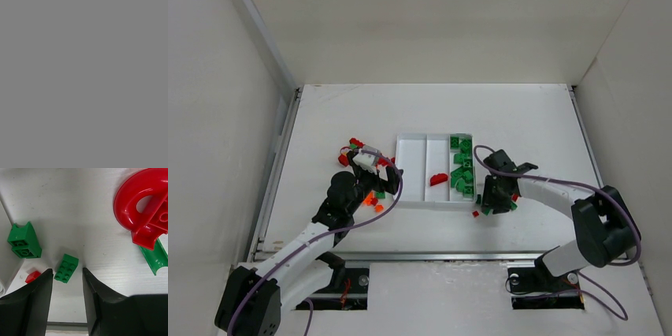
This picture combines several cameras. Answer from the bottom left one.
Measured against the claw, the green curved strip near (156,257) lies right.
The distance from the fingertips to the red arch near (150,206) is 96 millimetres.
